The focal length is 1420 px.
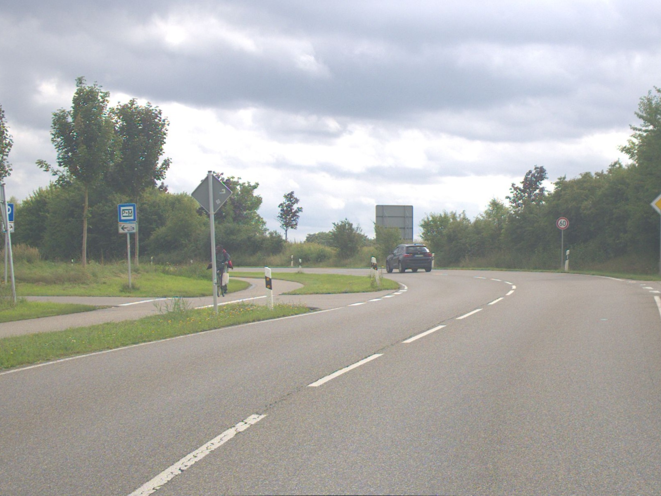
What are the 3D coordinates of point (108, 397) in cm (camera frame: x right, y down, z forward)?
(-200, 134, 1278)

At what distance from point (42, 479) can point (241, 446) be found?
1.79 metres

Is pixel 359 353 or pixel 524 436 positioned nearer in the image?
pixel 524 436

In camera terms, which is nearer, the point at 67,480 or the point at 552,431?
the point at 67,480

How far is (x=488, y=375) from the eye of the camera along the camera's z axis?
14729 mm

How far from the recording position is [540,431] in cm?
1081

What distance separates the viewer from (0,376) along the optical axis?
584 inches

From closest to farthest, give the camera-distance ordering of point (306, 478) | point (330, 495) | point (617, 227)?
point (330, 495) < point (306, 478) < point (617, 227)

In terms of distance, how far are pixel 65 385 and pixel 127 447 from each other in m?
4.14

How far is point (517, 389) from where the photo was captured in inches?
530

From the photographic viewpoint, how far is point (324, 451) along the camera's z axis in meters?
9.67

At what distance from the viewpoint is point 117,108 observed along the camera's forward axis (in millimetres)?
49967

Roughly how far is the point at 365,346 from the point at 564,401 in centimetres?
642

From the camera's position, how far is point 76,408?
1200cm

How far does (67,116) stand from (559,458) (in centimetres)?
4166

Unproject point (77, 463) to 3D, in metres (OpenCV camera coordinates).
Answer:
(-1.64, 1.38, 9.15)

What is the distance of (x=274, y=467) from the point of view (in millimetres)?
8989

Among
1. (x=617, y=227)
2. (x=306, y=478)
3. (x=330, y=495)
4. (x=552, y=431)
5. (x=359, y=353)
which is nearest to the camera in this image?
(x=330, y=495)

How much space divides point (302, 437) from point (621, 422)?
2.69 meters

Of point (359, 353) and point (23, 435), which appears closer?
point (23, 435)

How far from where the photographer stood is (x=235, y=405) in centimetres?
1215

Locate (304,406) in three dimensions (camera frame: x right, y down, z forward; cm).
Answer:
(-22, 135, 1218)

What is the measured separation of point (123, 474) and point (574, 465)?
2874mm
